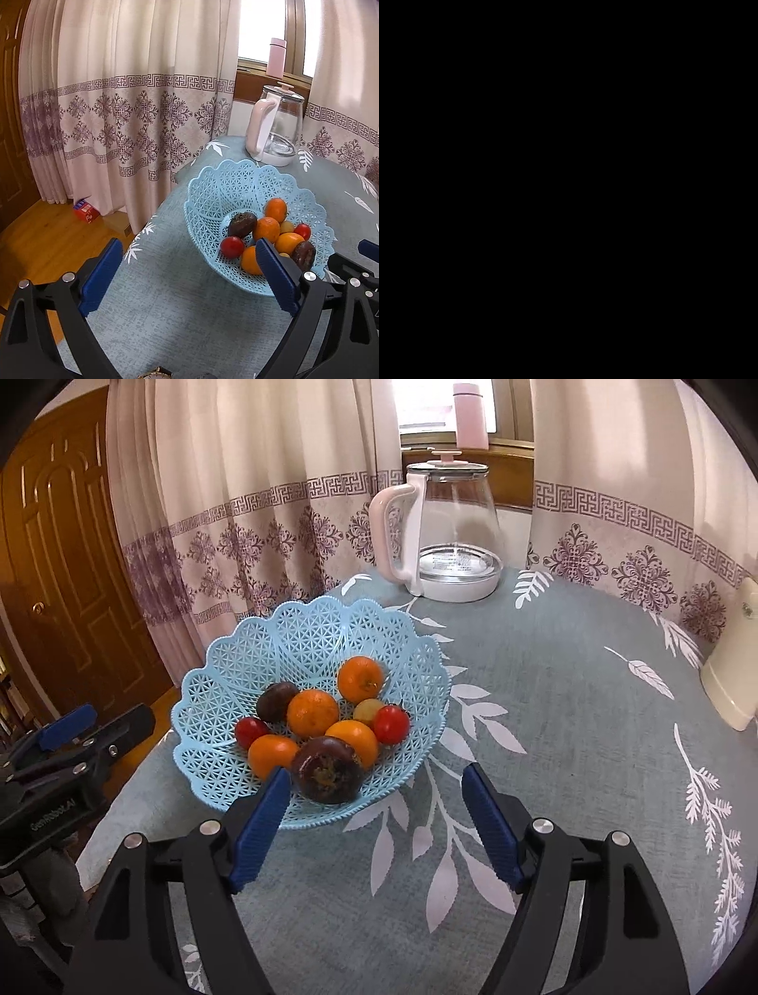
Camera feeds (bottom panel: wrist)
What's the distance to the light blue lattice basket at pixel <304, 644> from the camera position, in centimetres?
28.5 cm

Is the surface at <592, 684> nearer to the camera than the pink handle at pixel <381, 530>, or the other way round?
the surface at <592, 684>

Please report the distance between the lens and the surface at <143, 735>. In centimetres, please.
11.9 cm

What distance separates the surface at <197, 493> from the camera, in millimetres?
717 mm

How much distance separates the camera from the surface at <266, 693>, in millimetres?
220 mm

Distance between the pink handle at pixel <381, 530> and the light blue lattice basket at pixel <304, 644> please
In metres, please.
0.165 m

